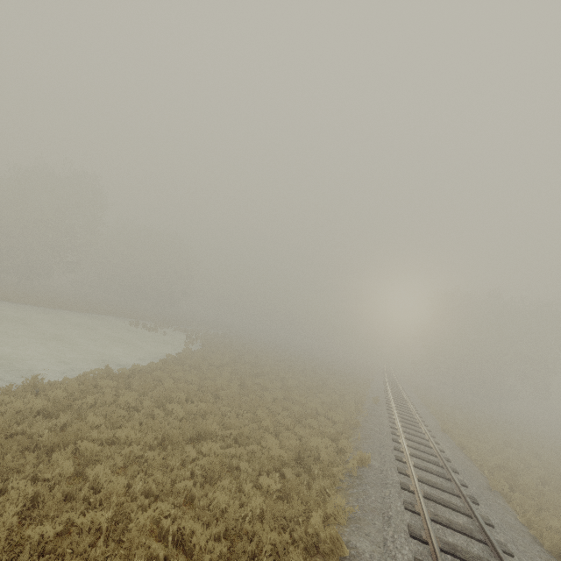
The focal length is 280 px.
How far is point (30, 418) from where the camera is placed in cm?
799

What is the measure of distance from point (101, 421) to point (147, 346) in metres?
17.5

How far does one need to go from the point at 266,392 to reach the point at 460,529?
10639mm

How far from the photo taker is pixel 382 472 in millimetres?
10031

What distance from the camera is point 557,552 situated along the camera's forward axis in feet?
26.3

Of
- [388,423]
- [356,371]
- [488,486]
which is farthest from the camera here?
[356,371]

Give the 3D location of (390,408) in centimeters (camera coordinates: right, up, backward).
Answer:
(830, -963, -2117)

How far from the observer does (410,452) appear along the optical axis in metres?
12.3

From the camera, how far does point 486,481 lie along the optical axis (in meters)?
12.2

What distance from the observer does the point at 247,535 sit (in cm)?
606

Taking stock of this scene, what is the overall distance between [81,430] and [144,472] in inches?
92.6

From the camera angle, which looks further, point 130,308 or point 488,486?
point 130,308

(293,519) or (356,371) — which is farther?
(356,371)

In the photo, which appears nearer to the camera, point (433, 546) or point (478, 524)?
point (433, 546)

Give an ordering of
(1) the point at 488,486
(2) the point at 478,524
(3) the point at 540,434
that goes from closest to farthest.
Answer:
1. (2) the point at 478,524
2. (1) the point at 488,486
3. (3) the point at 540,434

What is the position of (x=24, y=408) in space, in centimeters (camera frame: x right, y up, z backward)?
(-781, -391, -855)
